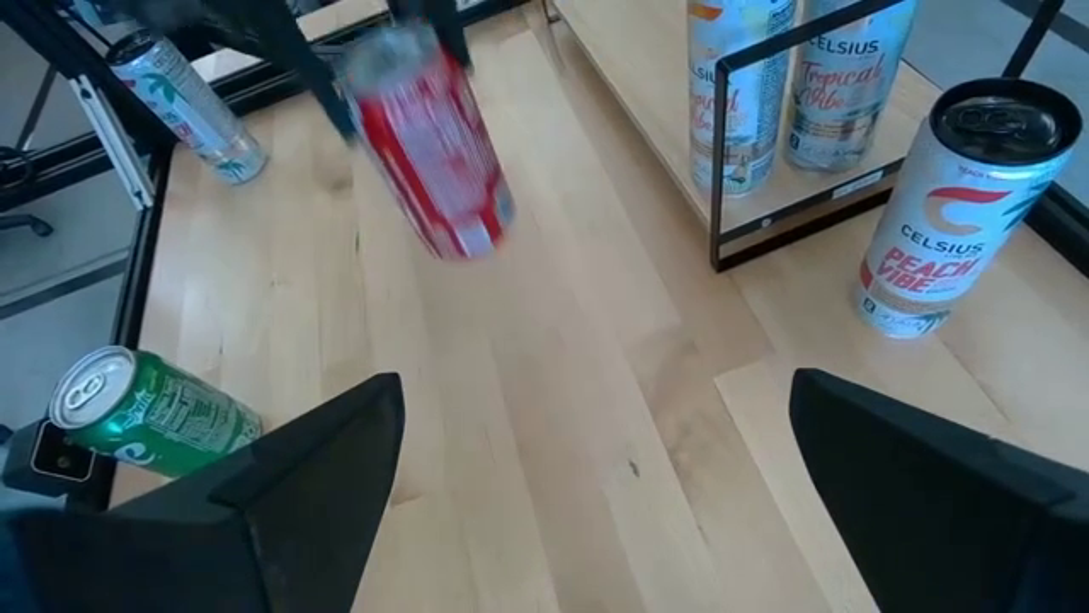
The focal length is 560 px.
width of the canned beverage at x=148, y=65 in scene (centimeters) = 5.5
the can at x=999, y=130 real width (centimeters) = 6.1
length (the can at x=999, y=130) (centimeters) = 15.3
